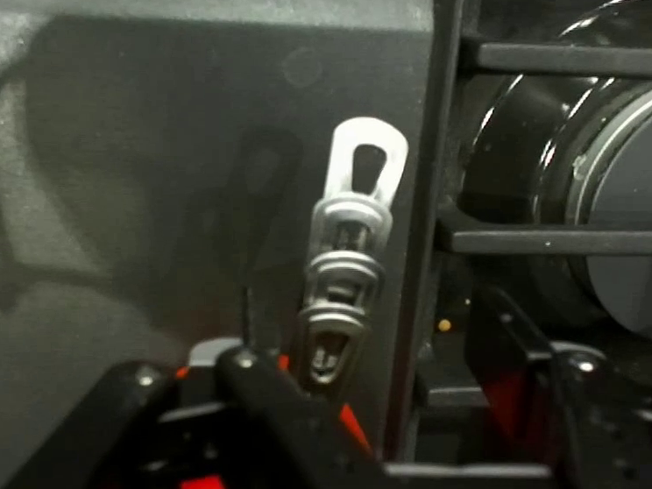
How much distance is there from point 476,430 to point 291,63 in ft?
0.73

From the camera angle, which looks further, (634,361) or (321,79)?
(634,361)

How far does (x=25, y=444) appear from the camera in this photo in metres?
0.22

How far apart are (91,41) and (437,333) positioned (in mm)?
205

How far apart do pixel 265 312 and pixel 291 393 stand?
0.362 feet

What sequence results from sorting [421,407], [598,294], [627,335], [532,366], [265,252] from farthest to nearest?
[627,335] → [598,294] → [421,407] → [265,252] → [532,366]

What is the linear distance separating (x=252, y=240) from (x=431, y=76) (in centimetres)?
7.7

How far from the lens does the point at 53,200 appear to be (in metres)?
0.20

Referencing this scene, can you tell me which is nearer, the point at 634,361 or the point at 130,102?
the point at 130,102

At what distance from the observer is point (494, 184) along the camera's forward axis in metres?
0.29

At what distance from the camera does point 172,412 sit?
0.355 feet

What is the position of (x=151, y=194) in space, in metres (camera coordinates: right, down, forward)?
(-0.056, -0.016, 0.201)

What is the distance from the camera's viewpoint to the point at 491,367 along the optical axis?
0.16m

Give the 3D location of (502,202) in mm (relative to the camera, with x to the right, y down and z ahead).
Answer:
(76, -18, 289)

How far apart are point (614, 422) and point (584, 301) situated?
0.683ft

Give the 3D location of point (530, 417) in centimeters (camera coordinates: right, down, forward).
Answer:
(4.2, 3.6, 13.6)

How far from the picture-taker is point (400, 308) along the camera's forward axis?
0.23 metres

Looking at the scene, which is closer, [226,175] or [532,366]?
[532,366]

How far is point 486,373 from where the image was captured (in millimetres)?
160

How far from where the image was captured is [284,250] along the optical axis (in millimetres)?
216

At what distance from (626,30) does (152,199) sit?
207mm

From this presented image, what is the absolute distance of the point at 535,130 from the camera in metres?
0.28

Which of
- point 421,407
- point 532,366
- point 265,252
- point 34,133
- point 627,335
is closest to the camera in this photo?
point 532,366
